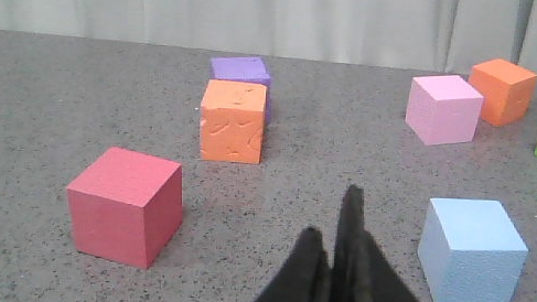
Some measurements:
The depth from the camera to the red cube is 391 mm.
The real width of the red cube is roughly 93 mm.
